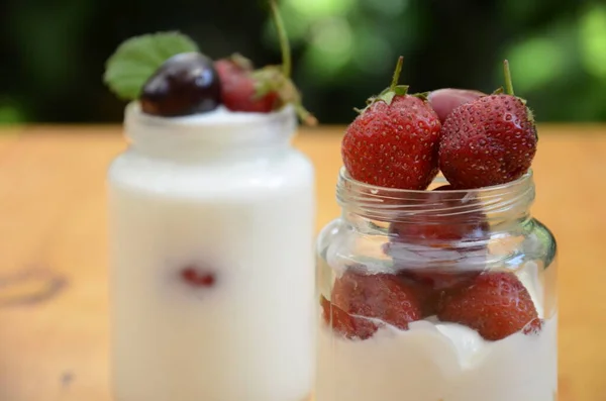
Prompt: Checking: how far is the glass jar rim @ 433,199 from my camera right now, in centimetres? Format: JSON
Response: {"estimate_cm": 41}

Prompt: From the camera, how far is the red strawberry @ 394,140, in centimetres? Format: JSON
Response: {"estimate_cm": 42}

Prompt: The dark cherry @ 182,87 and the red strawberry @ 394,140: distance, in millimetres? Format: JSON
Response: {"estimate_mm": 124}

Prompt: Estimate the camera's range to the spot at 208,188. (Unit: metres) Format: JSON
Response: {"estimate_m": 0.52}

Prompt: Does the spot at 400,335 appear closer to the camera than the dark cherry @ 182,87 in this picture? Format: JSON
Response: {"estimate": true}

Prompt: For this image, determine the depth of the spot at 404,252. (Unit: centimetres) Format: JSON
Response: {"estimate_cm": 42}

